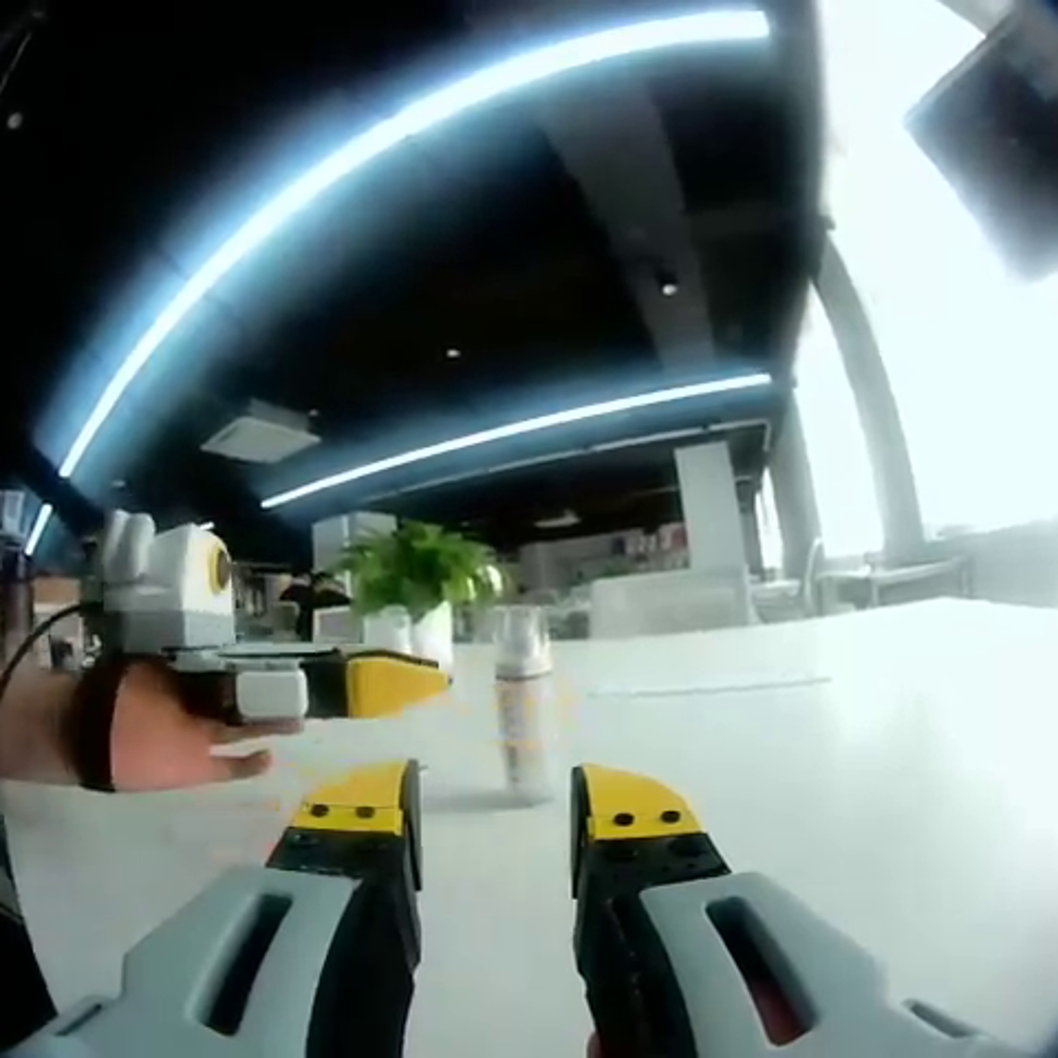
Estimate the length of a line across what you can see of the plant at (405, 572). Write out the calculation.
Actual size ≈ 30.4 cm
Edge pixels: (353, 589), (488, 547)
Apparent size = sqrt((488 - 353)^2 + (589 - 547)^2) = 141 px
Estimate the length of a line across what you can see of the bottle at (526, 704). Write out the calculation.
Actual size ≈ 3.2 cm
Edge pixels: (499, 706), (554, 702)
Apparent size = sqrt((554 - 499)^2 + (706 - 702)^2) = 55 px
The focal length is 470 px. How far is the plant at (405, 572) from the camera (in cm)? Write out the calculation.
Depth = focal length * actual size / apparent size = 470 * 30.4 / 141 = 101.3 cm
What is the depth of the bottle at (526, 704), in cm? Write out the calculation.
Depth = focal length * actual size / apparent size = 470 * 3.2 / 55 = 27.3 cm
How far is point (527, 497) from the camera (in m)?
5.58
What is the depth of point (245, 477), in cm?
433.6
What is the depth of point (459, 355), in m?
3.18
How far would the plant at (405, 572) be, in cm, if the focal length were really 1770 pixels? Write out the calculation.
Depth = focal length * actual size / apparent size = 1770 * 30.4 / 141 = 381.6 cm
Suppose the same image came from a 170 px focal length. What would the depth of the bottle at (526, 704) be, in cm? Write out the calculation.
Depth = focal length * actual size / apparent size = 170 * 3.2 / 55 = 9.9 cm
